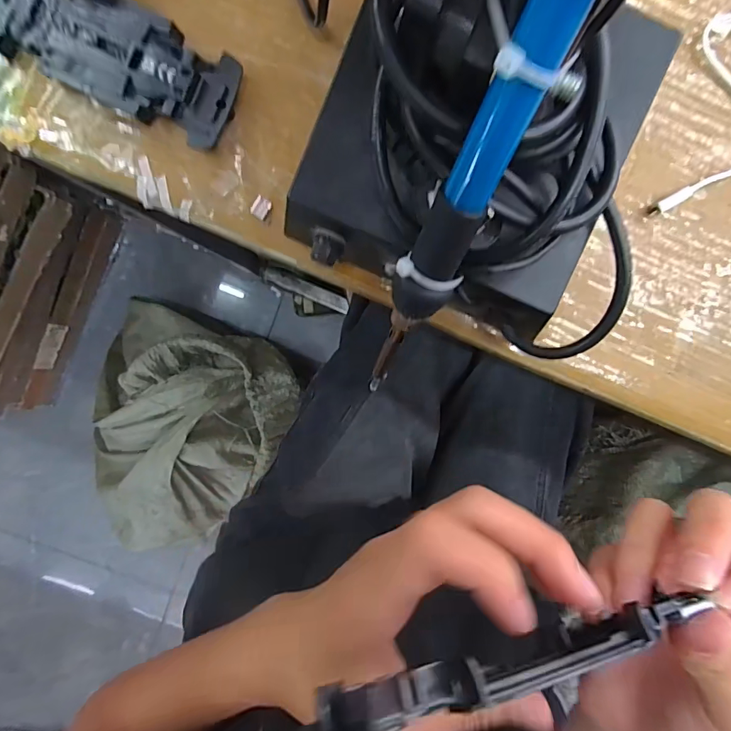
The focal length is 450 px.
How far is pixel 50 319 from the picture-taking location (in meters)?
0.975

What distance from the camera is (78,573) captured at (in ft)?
3.698

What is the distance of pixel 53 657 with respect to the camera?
3.699ft

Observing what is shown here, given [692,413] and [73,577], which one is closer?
[692,413]

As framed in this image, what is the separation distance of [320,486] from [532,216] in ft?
1.070

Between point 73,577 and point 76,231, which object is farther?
point 73,577

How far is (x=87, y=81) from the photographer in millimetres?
230

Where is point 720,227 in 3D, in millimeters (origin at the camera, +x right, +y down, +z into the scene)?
(188, -72, 224)

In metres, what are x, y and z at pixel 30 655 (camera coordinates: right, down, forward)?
(-0.787, 0.694, 1.123)

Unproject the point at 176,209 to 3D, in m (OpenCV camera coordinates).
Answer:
(-0.097, -0.081, 0.246)

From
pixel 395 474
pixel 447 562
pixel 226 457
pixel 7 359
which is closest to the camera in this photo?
pixel 447 562

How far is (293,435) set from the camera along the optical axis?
44.3cm

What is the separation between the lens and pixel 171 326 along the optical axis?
2.742ft

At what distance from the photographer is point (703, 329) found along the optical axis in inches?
8.92

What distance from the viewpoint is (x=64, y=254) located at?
94.6 cm

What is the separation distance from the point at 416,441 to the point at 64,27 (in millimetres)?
359

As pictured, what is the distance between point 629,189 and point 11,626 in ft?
4.916

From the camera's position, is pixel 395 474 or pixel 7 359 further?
pixel 7 359

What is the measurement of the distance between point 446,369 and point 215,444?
49.2 centimetres

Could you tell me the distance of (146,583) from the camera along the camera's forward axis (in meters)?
1.127

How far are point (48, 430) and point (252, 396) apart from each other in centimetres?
65.1

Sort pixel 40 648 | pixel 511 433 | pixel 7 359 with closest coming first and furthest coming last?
1. pixel 511 433
2. pixel 7 359
3. pixel 40 648

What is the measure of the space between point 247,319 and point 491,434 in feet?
2.605
